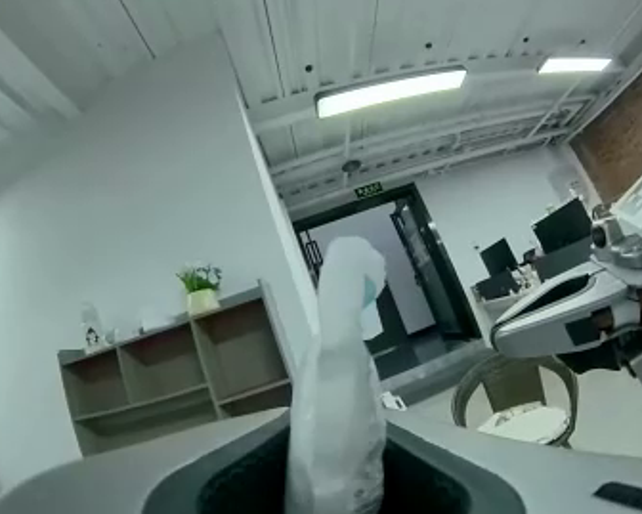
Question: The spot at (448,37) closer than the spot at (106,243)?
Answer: No

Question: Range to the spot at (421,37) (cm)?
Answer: Roughly 204 cm from the viewpoint.

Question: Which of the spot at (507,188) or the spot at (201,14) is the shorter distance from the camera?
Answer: Looks like the spot at (201,14).

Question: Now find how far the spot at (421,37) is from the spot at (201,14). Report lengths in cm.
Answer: Close to 175 cm.

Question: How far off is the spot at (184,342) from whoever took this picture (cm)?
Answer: Roughly 103 cm from the viewpoint.

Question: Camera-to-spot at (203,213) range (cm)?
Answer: About 117 cm from the camera.

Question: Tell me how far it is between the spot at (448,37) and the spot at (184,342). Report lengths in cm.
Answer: Best guess: 303 cm.

